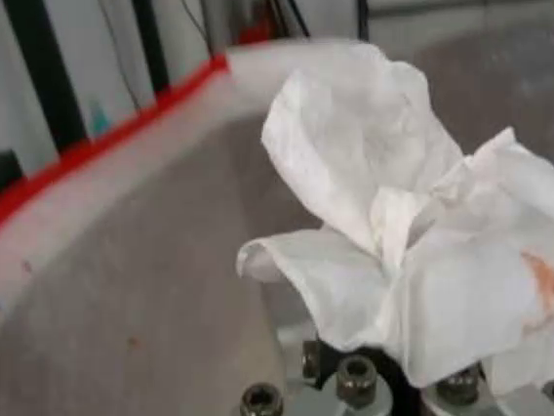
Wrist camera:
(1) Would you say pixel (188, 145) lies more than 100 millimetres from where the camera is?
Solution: Yes.
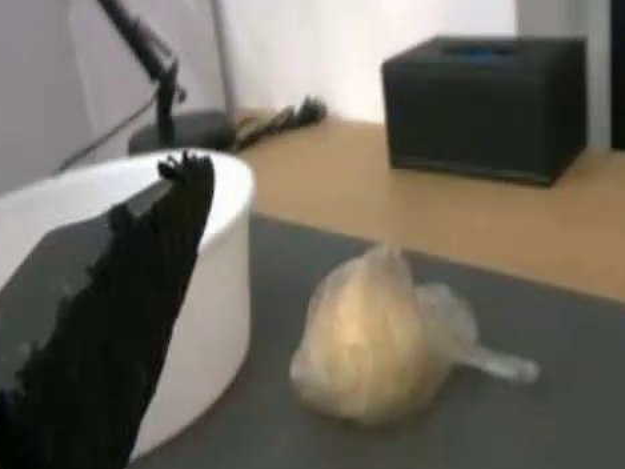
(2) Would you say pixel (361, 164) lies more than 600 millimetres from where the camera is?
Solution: Yes.
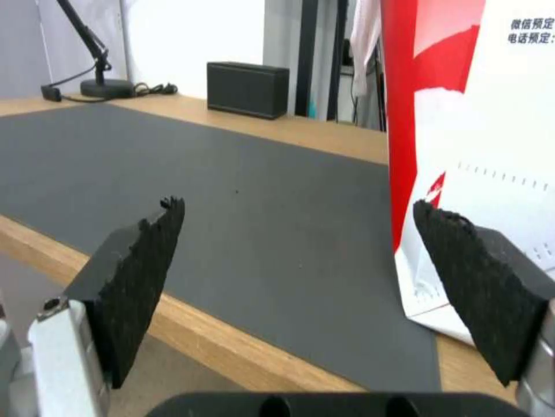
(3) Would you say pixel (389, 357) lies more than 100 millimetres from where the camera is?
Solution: Yes.
